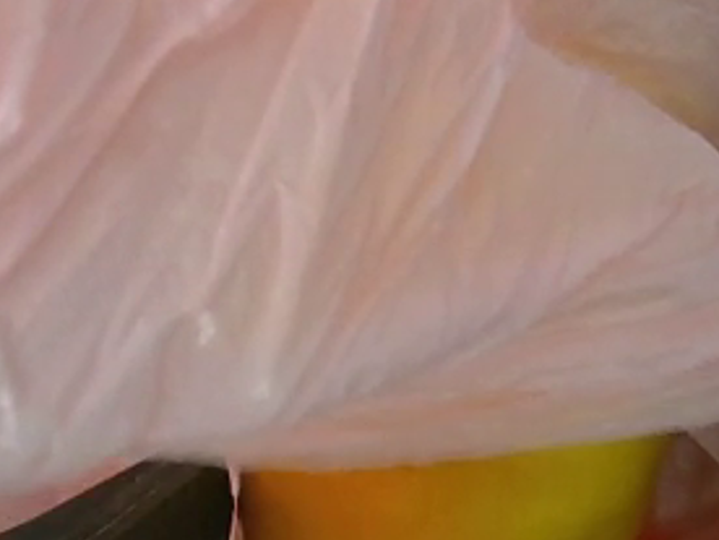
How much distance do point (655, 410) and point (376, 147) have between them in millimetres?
38

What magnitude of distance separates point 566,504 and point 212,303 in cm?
5.0

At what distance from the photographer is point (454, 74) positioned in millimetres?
102

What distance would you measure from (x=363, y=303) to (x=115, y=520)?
3.7 cm

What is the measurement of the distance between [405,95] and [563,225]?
0.066 feet

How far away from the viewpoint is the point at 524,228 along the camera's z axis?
0.098m

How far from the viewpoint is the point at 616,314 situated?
97mm

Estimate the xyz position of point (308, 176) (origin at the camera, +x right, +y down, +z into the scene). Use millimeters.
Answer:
(-5, -9, 103)

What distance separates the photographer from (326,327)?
102 millimetres

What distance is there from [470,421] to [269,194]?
30 millimetres

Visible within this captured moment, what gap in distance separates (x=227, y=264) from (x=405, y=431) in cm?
2.5

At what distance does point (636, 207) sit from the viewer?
9.8 cm

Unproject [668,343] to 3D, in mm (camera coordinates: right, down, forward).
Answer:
(30, 7, 97)

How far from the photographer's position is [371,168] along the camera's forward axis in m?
0.102

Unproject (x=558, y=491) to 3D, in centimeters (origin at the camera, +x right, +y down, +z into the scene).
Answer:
(2.4, 2.7, 12.2)

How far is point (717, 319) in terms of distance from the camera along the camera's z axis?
9.6cm

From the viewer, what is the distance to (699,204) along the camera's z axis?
0.097 meters

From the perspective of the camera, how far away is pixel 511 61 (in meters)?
0.102

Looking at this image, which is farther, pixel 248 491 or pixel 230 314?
pixel 248 491
